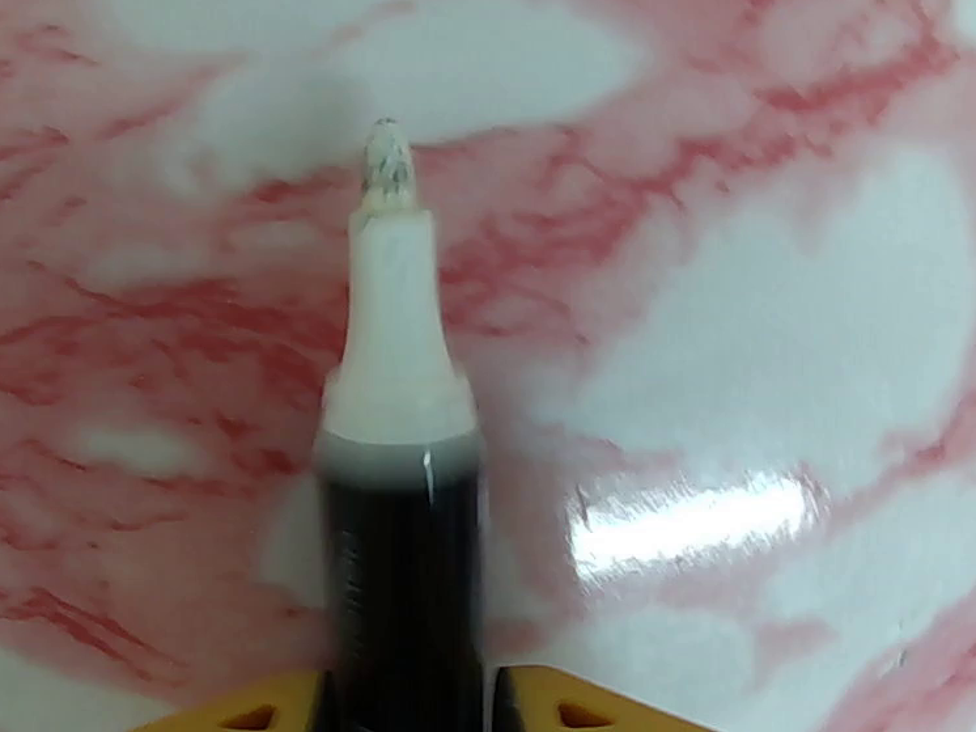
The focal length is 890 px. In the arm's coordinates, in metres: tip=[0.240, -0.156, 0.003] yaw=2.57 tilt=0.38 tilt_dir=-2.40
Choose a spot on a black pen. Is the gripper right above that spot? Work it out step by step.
Black pen: pixel (403, 532)
Spot straight below the gripper: (365, 672)
Offset right in the picture ~ 0.001 m
Offset up in the picture ~ 0.026 m
Picture right, in the arm's axes = (cos(yaw), sin(yaw)) = (cos(2.57), sin(2.57)) = (-0.841, 0.541)
Picture up, in the arm's axes = (-sin(yaw), cos(yaw)) = (-0.541, -0.841)
Move = offset right * picture right + offset up * picture up = 0.001 * (-0.841, 0.541) + 0.026 * (-0.541, -0.841) = (-0.015, -0.021) m
Target = tip + move = (0.240, -0.156) + (-0.015, -0.021) = (0.225, -0.177) m
Distance to move = sqrt((-0.015)**2 + (-0.021)**2) = 0.026 m
Lined up (within 0.02 m)? 0.026 >= 0.02, so no
